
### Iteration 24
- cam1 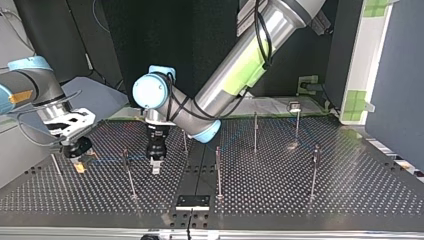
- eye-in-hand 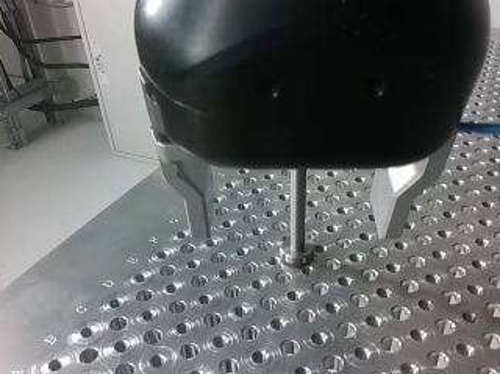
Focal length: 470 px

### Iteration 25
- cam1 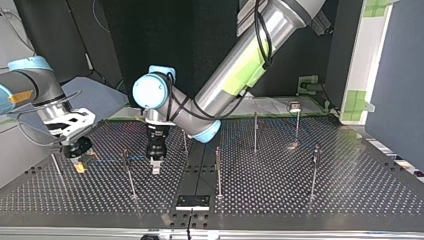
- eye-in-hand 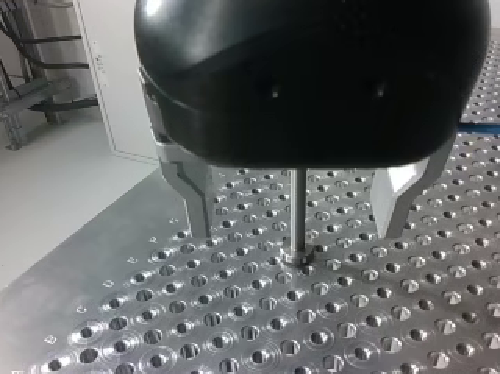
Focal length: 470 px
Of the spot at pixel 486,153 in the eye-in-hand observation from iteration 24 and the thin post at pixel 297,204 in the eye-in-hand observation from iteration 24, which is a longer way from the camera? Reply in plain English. The spot at pixel 486,153 in the eye-in-hand observation from iteration 24, it's more distant.
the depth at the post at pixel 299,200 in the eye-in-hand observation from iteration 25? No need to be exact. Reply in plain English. That's 24 cm.
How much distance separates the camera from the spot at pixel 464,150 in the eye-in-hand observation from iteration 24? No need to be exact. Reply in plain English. It's about 35 cm away.
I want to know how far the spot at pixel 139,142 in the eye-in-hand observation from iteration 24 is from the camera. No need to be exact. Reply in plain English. 170 cm from the camera.
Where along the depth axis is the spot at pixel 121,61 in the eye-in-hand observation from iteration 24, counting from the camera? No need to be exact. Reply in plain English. It's roughly 154 cm from the lens.
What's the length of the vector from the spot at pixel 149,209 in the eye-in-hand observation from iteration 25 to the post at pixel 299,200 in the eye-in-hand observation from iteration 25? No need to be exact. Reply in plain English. 11 cm
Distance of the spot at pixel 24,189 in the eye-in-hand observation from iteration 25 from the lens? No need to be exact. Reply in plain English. That's 162 cm.
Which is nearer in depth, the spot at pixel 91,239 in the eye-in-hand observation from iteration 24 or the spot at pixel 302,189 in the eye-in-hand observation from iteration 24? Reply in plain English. That would be the spot at pixel 302,189 in the eye-in-hand observation from iteration 24.
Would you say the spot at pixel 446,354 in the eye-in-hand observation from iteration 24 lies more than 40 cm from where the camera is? nope
